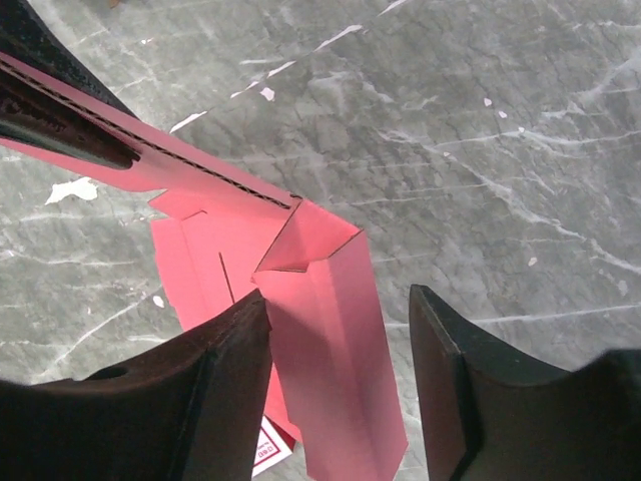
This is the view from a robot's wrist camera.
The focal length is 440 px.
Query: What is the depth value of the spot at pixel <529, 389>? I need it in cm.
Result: 4.3 centimetres or so.
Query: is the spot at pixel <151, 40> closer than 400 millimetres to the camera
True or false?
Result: true
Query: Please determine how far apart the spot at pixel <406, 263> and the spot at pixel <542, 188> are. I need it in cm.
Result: The distance is about 8.7 centimetres.
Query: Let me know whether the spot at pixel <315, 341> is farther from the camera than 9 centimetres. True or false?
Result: true
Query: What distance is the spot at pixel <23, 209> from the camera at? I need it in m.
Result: 0.283 metres.
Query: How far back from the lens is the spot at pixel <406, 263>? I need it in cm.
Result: I'd estimate 25.2 centimetres.
